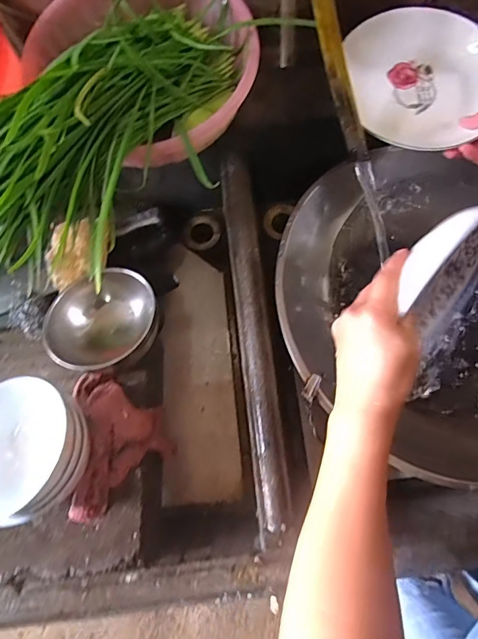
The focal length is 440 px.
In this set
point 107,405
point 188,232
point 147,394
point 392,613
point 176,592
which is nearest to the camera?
point 392,613

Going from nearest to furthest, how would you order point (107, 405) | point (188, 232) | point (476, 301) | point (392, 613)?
point (392, 613) → point (107, 405) → point (476, 301) → point (188, 232)

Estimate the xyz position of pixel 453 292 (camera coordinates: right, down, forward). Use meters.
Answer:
(0.244, -0.033, 0.488)

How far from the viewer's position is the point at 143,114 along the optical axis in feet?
1.47

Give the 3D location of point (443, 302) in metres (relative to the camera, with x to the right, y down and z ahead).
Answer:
(0.233, -0.022, 0.492)

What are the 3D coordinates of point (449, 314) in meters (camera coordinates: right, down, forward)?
(0.242, -0.009, 0.497)

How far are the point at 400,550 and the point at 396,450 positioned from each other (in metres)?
0.09

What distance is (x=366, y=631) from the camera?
0.27 m

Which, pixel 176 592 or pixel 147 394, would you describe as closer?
pixel 176 592

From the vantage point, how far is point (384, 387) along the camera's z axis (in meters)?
0.33

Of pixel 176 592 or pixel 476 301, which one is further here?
pixel 476 301

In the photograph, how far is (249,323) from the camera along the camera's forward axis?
47.7 cm

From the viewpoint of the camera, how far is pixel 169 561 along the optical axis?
41.9cm

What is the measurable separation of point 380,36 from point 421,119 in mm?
117

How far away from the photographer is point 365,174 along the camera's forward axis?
0.47 metres

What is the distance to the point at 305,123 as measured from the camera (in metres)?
0.51

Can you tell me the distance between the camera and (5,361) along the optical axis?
1.761 ft

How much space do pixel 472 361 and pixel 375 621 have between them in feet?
1.20

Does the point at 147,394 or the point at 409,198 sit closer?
the point at 147,394

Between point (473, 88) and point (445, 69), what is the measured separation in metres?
0.04

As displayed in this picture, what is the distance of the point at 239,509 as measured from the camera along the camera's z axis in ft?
1.87

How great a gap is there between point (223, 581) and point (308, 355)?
343 mm

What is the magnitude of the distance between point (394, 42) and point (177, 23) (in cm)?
26.7
